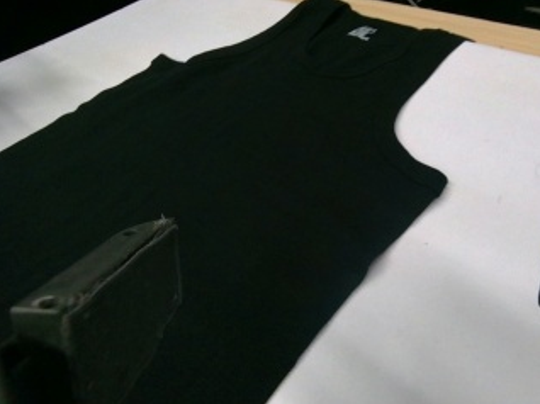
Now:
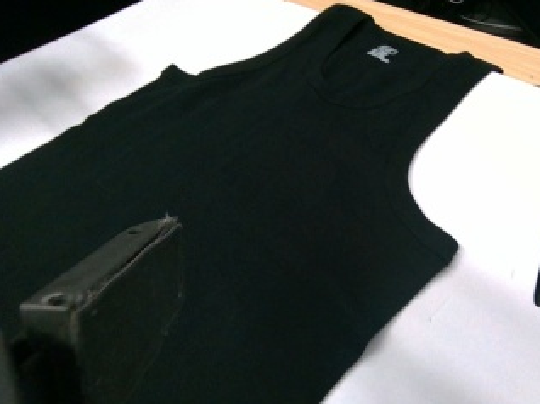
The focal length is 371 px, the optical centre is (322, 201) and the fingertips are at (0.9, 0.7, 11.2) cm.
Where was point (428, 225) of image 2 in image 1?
[418, 165]
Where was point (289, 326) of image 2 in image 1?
[292, 259]
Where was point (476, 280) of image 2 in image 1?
[466, 206]
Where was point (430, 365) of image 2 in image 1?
[430, 280]
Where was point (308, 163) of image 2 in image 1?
[299, 125]
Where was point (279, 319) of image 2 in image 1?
[282, 254]
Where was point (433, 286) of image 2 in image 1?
[428, 214]
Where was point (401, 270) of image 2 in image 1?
[396, 204]
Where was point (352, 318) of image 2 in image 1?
[353, 246]
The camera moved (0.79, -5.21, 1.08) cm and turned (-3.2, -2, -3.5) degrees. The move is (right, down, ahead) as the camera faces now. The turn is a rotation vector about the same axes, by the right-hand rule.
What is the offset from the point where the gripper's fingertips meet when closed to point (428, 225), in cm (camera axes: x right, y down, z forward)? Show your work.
Same point in image 1: (418, 165)
Lens distortion: small
Corrected for the turn = (418, 165) rotated by (3.2, 2, 3.5) degrees = (435, 150)
Parallax in y = 150 - 225 = -75 px
Pixels from centre = 150 - 201 = -51 px
Depth = (focal length * move down - pixels from centre * move ahead) / parallax = (371 * (-5.21) - (-51) * 1.08) / (-75) = (-1932.91 - (-55.08)) / (-75) = -1877.83 / (-75) = 25.0 cm
Right of the camera = (x - centre x) * depth / focal length = (428 - 322) * 25.0 / 371 = 7.1 cm
Down from the camera = (y - centre y) * depth / focal length = (225 - 201) * 25.0 / 371 = 1.6 cm
Offset = (right, down, depth) - fingertips = (7.1, 1.6, 25.0) - (0.9, 0.7, 11.2) = (6.2, 0.9, 13.8) cm
Would closing now pinch that exact spot? no
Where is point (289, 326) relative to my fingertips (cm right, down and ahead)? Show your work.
Same point in image 1: (292, 259)
Lens distortion: small
Corrected for the turn = (292, 259) rotated by (3.2, 2, 3.5) degrees = (302, 236)
Parallax in y = 236 - 326 = -90 px
Pixels from centre = 236 - 201 = 35 px
Depth = (focal length * move down - pixels from centre * move ahead) / parallax = (371 * (-5.21) - 35 * 1.08) / (-90) = (-1932.91 - 37.8) / (-90) = -1970.71 / (-90) = 21.9 cm
Right of the camera = (x - centre x) * depth / focal length = (289 - 322) * 21.9 / 371 = -1.9 cm
Down from the camera = (y - centre y) * depth / focal length = (326 - 201) * 21.9 / 371 = 7.4 cm
Offset = (right, down, depth) - fingertips = (-1.9, 7.4, 21.9) - (0.9, 0.7, 11.2) = (-2.8, 6.7, 10.7) cm
Would closing now pinch that exact spot? no
